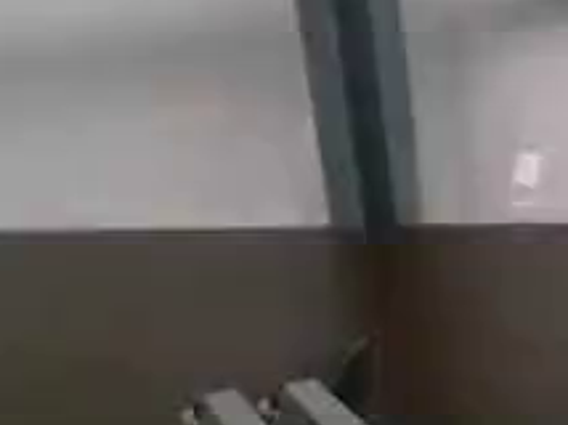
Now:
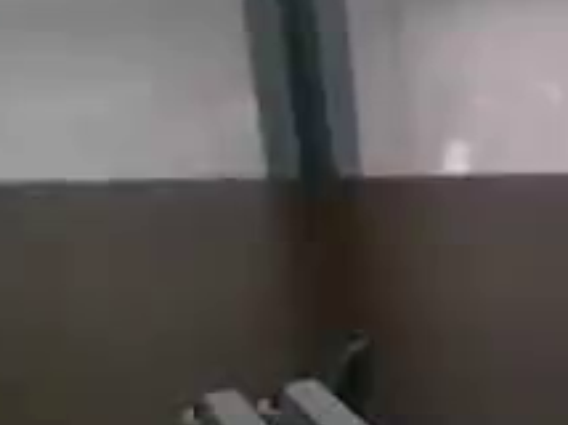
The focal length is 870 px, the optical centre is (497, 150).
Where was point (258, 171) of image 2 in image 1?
[321, 219]
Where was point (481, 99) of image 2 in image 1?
[541, 143]
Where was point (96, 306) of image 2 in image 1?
[161, 372]
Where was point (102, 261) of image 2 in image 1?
[167, 323]
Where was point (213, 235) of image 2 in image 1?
[275, 294]
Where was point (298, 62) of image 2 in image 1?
[359, 109]
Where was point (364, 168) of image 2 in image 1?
[428, 217]
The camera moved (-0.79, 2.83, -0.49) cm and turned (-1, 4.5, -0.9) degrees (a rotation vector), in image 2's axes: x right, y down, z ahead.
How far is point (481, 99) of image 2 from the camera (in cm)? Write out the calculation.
In image 1: (541, 143)
Lens distortion: small
With the camera's turn undone = (541, 143) rotated by (1, -4.5, 0.9) degrees = (473, 128)
Disparity in y = 128 − 99 = 29 px
Pixels from centre = 128 − 150 = -22 px
Depth = (focal length × move down − pixels from centre × move ahead) ÷ disparity = (870 × 2.83 − (-22) × (-0.49)) ÷ 29 = (2462.1 − 10.78) ÷ 29 = 2451.32 ÷ 29 = 84.5 cm
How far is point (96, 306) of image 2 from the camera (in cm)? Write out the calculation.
In image 1: (161, 372)
Lens distortion: small
With the camera's turn undone = (161, 372) rotated by (1, -4.5, 0.9) degrees = (78, 357)
Disparity in y = 357 − 306 = 51 px
Pixels from centre = 357 − 150 = 207 px
Depth = (focal length × move down − pixels from centre × move ahead) ÷ disparity = (870 × 2.83 − 207 × (-0.49)) ÷ 51 = (2462.1 − (-101.43)) ÷ 51 = 2563.53 ÷ 51 = 50.3 cm
